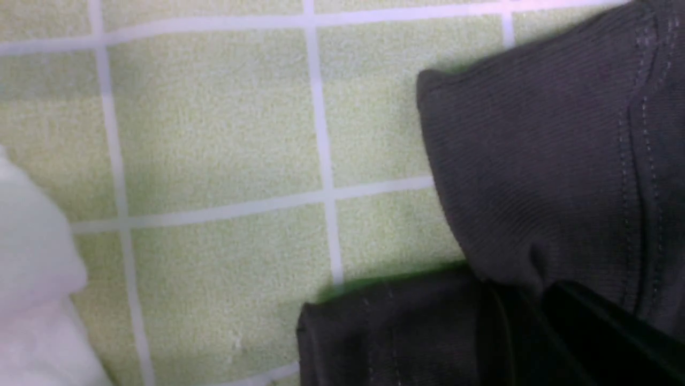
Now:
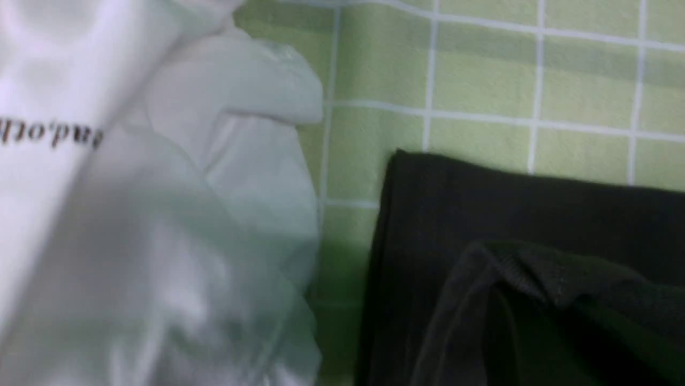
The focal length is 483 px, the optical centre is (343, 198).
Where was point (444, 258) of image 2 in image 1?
out of view
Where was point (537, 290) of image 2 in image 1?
on the gripper
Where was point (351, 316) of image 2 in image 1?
out of view
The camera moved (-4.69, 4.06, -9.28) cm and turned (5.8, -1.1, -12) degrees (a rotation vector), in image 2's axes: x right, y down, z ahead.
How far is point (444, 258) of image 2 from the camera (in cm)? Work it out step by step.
Same point in image 1: out of view, so can't triangulate
Depth by eye ≈ 19.8 cm
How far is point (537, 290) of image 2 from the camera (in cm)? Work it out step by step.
Same point in image 1: it moves with the camera, so can't triangulate
Depth by eye ≈ 9.9 cm
